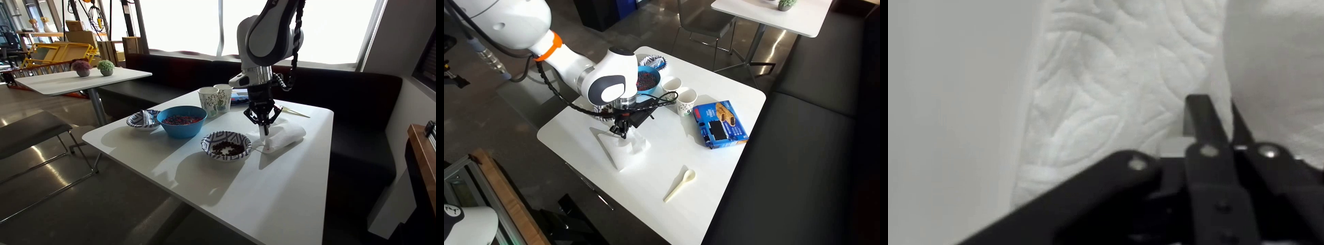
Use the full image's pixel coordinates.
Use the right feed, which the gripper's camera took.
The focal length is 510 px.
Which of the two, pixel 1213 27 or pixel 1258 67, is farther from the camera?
pixel 1258 67

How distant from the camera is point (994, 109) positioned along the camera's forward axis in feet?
0.549

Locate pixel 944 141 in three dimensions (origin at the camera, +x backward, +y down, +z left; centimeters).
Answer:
(-16.8, 0.6, 5.2)

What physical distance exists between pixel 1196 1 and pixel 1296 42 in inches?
1.80

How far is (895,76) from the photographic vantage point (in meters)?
0.155

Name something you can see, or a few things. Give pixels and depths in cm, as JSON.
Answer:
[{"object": "embossed towel", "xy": [1138, 6], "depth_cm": 15.8}]

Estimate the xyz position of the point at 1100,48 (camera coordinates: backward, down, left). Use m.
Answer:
(-0.161, -0.024, 0.002)

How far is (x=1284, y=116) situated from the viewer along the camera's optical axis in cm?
19.4

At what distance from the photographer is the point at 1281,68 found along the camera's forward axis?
186 mm

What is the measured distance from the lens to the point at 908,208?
0.175 metres

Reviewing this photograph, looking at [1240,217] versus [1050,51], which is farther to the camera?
[1050,51]

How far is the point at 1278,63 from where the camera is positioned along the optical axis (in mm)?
185

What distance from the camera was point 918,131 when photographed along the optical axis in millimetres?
164

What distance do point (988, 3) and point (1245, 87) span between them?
3.82 inches

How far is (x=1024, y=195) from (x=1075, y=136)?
27 mm

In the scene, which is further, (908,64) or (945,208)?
(945,208)

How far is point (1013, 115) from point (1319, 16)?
111 millimetres

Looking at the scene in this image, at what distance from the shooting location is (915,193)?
173 mm
